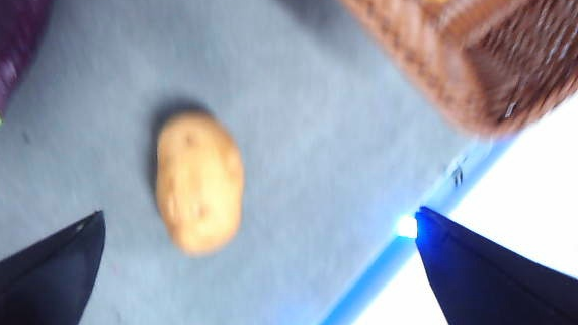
Query: How much is the width of the orange-brown potato?
Result: approx. 58 millimeters
Query: What's the depth to the blue strip?
Result: approx. 383 millimeters
Query: What does the orange-brown potato measure lengthwise?
Result: approx. 94 millimeters
Query: Measure how far the blue strip seen at (375, 292) and the dark purple eggplant seen at (9, 10) are from each other.
Result: approx. 339 millimeters
